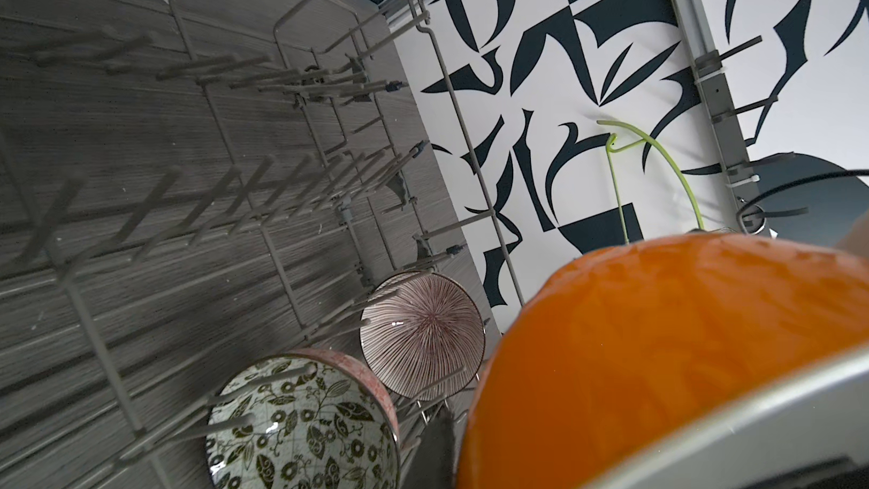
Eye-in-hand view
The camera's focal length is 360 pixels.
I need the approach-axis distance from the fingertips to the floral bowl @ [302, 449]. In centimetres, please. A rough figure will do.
10
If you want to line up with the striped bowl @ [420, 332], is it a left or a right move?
left
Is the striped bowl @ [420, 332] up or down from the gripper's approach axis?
down
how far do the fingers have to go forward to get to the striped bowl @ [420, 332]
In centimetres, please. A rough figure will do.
22
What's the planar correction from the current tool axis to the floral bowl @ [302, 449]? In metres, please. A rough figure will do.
left 0.11 / down 0.15
